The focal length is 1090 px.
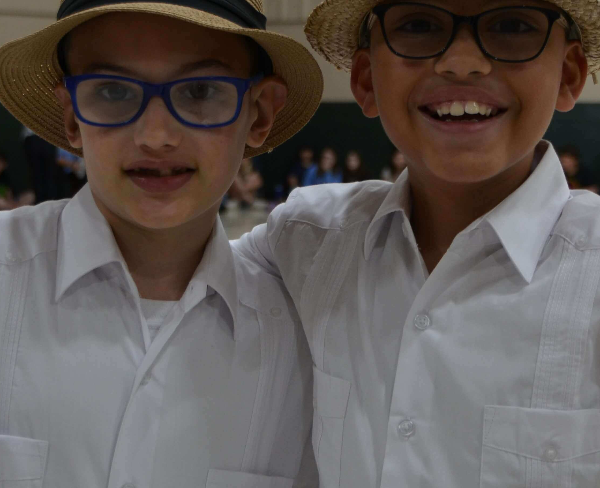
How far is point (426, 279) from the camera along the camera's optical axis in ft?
5.85

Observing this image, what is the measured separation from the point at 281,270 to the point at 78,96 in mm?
476

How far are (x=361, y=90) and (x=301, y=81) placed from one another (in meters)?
0.15

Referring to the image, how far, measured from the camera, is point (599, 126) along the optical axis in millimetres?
16101

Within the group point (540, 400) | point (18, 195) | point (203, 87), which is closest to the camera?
point (540, 400)

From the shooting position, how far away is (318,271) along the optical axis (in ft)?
6.29

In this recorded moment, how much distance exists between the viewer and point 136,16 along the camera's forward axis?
1861mm

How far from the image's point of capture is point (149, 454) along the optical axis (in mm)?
1800

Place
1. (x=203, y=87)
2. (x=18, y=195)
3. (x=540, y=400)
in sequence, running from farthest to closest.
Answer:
(x=18, y=195)
(x=203, y=87)
(x=540, y=400)

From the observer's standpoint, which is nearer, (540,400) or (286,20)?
(540,400)

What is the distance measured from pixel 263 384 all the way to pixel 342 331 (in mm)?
202

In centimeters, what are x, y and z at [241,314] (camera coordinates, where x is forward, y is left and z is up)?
(194, 10, -12)

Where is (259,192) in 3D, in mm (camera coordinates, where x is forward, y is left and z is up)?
(18427, 676, 861)

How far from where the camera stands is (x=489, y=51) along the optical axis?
1.74 m

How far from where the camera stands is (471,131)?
175cm

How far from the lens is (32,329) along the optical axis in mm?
1842

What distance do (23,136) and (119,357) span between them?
15.1 m

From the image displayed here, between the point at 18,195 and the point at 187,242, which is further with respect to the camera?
the point at 18,195

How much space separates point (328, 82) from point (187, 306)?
16708 millimetres

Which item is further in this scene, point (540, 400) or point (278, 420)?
point (278, 420)

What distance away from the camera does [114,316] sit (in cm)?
187

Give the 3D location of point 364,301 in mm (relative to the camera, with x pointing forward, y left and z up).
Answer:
(1795, -106, -94)

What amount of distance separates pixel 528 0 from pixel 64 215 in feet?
2.87
